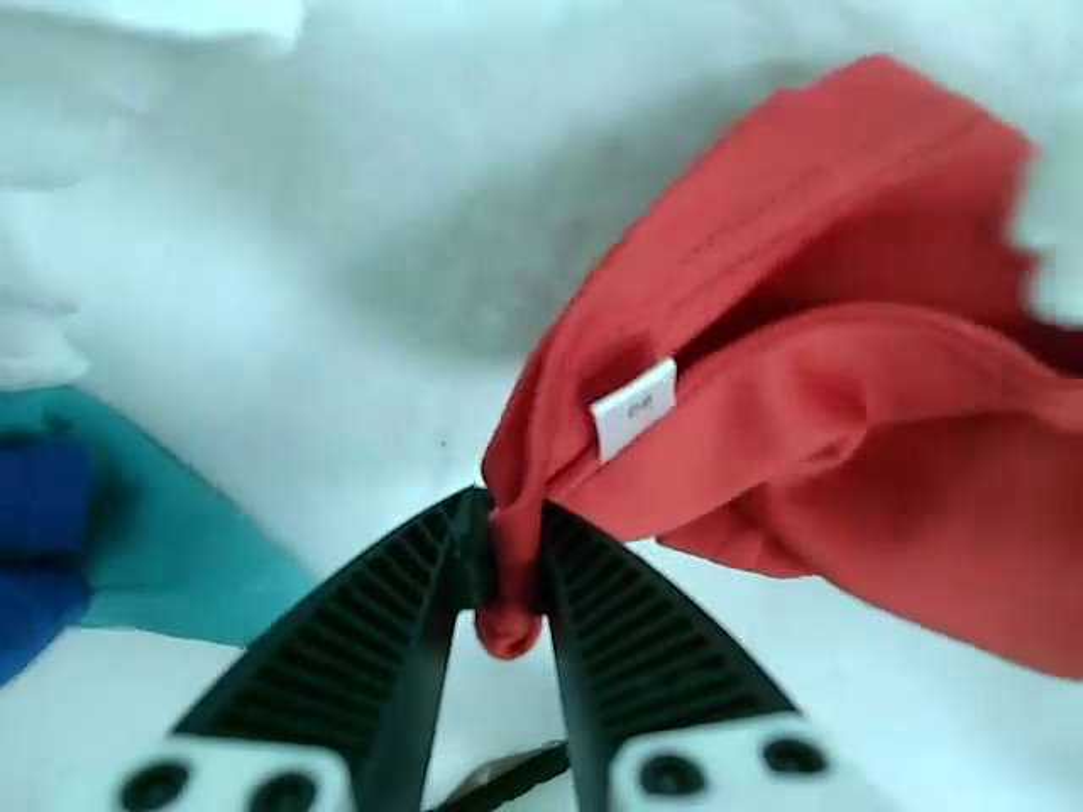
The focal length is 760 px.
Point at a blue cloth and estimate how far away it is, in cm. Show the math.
Pixel: (46, 477)
Edge pixels: (46, 442), (46, 557)
Size in the image = 557 - 442 = 115 px
Physical size: about 2.4 cm
Distance = focal length * physical size / size in the image = 760 * 2.4 / 115 = 15.9 cm
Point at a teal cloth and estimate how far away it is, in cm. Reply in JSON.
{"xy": [178, 565], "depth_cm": 17.3}
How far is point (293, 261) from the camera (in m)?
0.15
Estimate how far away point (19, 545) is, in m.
0.15
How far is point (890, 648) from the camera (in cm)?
22.4
